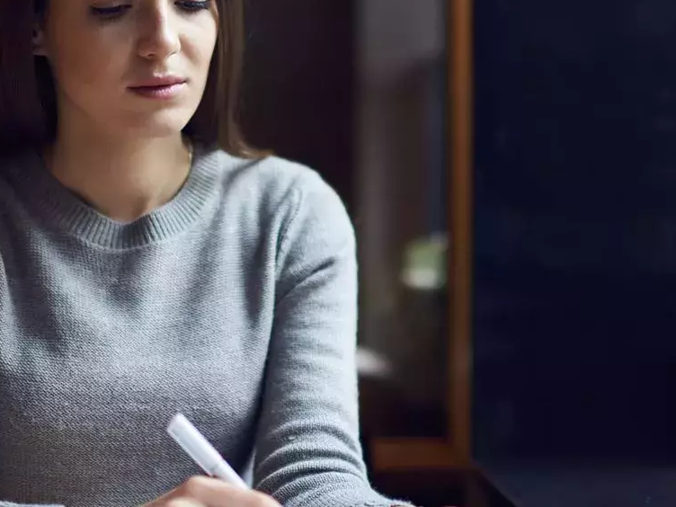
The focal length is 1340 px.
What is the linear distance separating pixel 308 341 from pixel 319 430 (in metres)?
0.13

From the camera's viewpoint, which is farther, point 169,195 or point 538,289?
point 538,289

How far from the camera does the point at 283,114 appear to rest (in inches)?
97.7

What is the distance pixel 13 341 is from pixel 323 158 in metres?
1.12

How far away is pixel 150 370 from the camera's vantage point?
142cm

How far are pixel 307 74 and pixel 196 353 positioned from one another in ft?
3.75

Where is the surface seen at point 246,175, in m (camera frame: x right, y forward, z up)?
(-0.11, 1.55, 0.09)

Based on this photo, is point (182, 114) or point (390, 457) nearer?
point (182, 114)

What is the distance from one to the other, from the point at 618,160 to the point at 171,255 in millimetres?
952

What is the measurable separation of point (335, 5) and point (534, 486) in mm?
1037

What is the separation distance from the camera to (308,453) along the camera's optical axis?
1.29 m

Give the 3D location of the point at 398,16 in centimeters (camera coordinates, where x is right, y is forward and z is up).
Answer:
(11, 236, 42)

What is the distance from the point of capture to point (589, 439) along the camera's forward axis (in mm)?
2179

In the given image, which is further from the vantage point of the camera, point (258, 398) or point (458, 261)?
point (458, 261)

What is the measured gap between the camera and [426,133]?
90.6 inches

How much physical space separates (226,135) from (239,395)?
33 cm

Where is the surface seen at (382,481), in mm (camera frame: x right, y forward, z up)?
(74, 2238, -379)

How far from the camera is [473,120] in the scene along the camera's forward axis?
218cm

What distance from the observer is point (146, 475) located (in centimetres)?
142

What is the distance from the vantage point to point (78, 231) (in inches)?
57.6

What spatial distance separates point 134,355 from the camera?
1.42m
